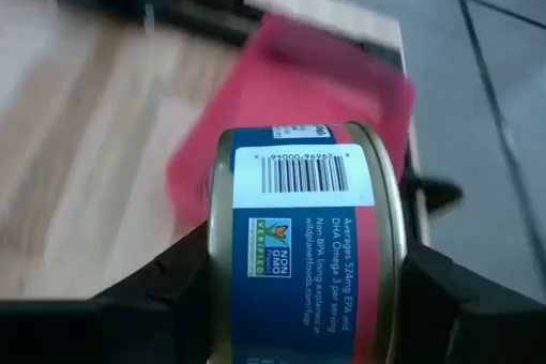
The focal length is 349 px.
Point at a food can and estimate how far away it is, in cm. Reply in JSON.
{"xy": [304, 245], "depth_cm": 7.6}
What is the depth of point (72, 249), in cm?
27.3
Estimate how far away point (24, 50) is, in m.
0.35
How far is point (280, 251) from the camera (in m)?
0.08
